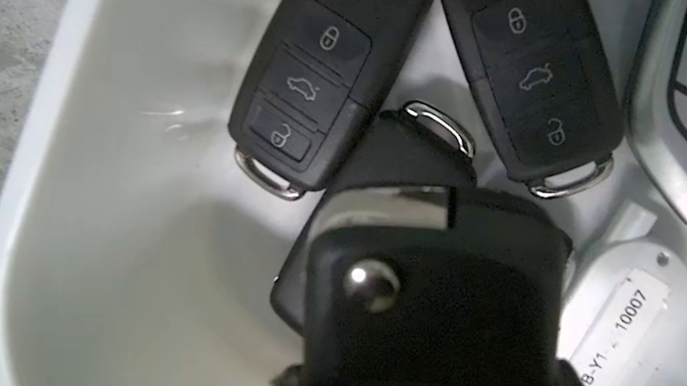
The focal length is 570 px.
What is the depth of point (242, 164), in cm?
15.3
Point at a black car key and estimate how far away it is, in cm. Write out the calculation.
Location: (331, 54)
Opposite edges: (265, 32), (384, 97)
Size in the image = sqrt((384 - 265)^2 + (97 - 32)^2) = 136 px
Real size: about 3.5 cm
Distance from the camera = focal length * real size / size in the image = 570 * 3.5 / 136 = 14.7 cm
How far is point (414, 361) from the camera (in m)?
0.083
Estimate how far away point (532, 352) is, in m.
0.083
